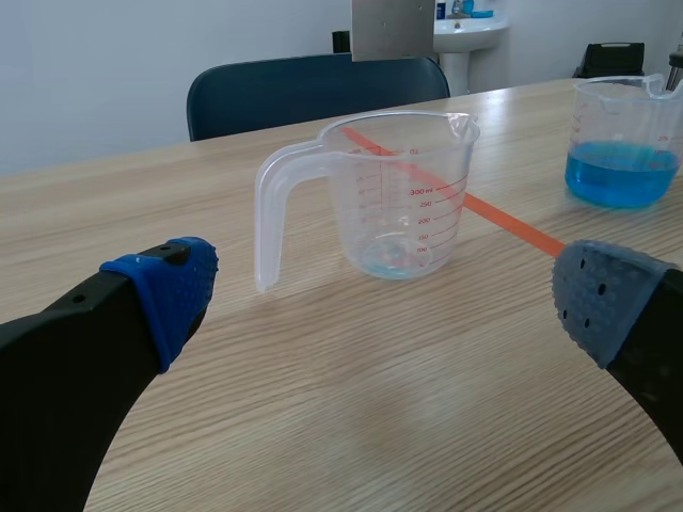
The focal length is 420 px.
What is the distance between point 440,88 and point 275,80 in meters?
0.274

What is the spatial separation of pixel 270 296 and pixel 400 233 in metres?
0.091

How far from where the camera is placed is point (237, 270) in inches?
11.59

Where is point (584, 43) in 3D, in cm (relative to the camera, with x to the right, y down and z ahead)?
(119.1, -110.0, 206.9)

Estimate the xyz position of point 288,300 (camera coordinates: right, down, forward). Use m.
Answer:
(-0.035, 0.023, 0.262)

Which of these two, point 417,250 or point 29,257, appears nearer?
point 417,250

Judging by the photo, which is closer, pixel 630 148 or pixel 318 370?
pixel 318 370

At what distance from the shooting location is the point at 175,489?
16.2cm

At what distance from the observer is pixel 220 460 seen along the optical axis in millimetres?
172

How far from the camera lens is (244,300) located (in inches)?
10.41

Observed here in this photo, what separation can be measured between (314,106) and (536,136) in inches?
13.77

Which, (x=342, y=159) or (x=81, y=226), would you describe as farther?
(x=81, y=226)

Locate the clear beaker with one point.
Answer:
[400, 196]

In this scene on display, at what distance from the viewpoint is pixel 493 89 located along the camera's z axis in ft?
7.628

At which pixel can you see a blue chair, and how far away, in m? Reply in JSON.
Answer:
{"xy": [311, 90], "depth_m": 0.686}

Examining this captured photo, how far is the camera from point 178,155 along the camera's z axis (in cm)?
52.6

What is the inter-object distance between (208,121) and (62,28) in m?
0.865

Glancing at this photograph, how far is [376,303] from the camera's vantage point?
253 mm

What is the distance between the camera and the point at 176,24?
1349mm
